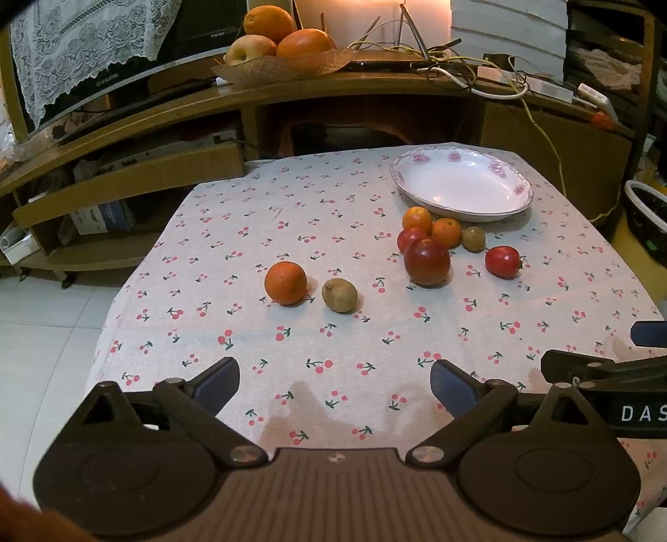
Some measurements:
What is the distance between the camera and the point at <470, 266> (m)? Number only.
0.276
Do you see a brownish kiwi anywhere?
Yes.
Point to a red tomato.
<503, 262>
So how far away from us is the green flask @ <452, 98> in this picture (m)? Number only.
Green flask not found.
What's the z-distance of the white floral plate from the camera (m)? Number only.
0.369
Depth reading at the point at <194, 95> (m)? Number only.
0.467
